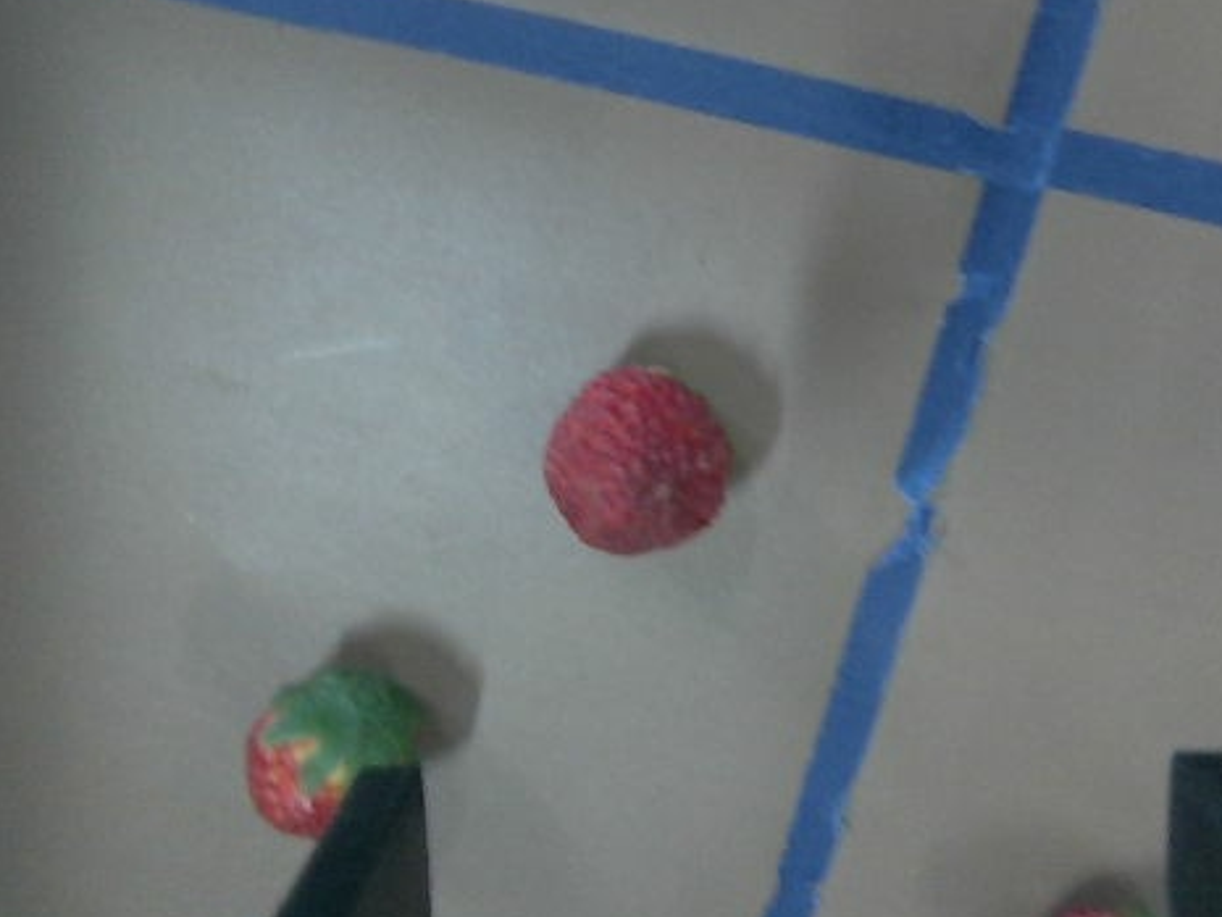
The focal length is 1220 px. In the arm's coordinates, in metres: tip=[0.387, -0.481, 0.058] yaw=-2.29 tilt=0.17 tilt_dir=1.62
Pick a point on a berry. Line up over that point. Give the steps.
Berry: at (637, 461)
Spot straight below the gripper: (810, 590)
Error right in the picture ≈ -0.026 m
Error up in the picture ≈ 0.033 m
Picture right, in the arm's axes = (cos(yaw), sin(yaw)) = (cos(-2.29), sin(-2.29)) = (-0.659, -0.752)
Picture up, in the arm's axes = (-sin(yaw), cos(yaw)) = (0.752, -0.659)
Move = error right × picture right + error up × picture up = -0.026 × (-0.659, -0.752) + 0.033 × (0.752, -0.659) = (0.042, -0.002) m
Target = tip + move = (0.387, -0.481) + (0.042, -0.002) = (0.429, -0.483) m
Length of the move = √(0.042² + (-0.002)²) = 0.042 m
Already lined up (within 0.02 m)? 0.042 ≥ 0.02, so no
